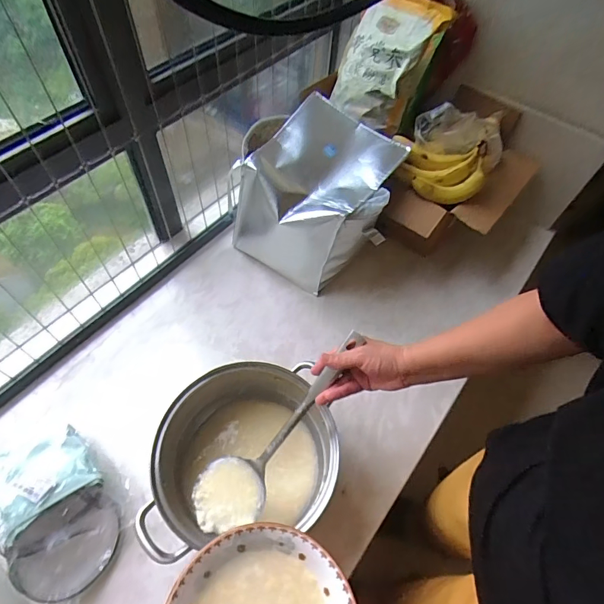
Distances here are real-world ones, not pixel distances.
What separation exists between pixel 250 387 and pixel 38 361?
45.4 centimetres

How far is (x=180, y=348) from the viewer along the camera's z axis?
93.5 centimetres

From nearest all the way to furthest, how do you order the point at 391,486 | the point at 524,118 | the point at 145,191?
the point at 391,486 → the point at 145,191 → the point at 524,118

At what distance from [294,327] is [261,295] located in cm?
11.9

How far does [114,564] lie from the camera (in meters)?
0.698

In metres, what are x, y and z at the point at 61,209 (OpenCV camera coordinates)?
(-0.552, -0.213, 0.925)

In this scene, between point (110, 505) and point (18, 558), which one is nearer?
point (18, 558)

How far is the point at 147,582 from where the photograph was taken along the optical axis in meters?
0.701

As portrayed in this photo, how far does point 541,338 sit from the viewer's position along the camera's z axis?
1.448 ft

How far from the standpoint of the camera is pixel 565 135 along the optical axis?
986 mm

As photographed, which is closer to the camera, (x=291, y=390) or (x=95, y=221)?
(x=291, y=390)

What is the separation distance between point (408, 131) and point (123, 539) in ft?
3.882

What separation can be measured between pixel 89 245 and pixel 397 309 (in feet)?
2.576

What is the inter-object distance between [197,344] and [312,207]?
41.3cm

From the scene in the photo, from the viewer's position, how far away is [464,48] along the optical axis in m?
1.013

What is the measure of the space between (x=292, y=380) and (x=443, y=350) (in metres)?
0.318

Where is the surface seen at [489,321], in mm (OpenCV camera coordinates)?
(222, 23, 478)

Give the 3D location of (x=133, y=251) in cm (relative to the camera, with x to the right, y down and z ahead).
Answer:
(-46.3, -13.9, 110.8)

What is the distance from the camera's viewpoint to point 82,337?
35.27 inches

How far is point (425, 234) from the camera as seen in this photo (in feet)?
3.096

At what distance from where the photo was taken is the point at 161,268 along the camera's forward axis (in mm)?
998

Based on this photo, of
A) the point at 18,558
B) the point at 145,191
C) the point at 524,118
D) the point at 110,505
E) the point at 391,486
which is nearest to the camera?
the point at 18,558

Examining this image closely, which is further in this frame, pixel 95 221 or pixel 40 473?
pixel 95 221
